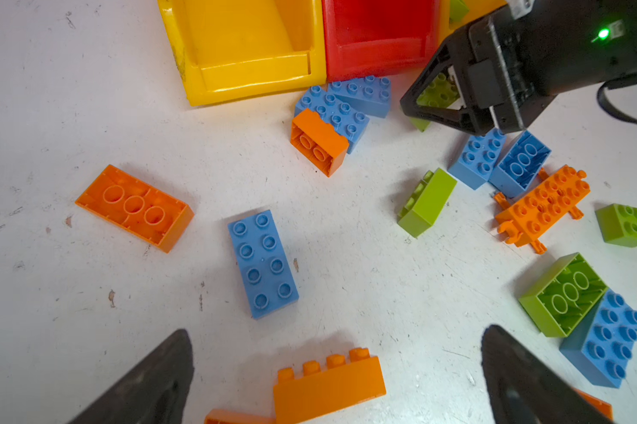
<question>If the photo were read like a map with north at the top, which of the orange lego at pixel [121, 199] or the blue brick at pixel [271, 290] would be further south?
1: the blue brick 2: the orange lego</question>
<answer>1</answer>
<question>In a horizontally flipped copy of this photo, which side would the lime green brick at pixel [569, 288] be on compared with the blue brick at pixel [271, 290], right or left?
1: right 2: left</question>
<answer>2</answer>
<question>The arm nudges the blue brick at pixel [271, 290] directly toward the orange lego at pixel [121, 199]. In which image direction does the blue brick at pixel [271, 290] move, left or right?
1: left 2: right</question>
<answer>1</answer>
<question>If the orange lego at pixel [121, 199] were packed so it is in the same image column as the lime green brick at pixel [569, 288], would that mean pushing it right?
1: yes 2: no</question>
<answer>1</answer>
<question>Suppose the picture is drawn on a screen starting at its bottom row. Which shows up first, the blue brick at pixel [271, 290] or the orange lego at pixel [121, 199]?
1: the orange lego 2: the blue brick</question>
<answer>2</answer>
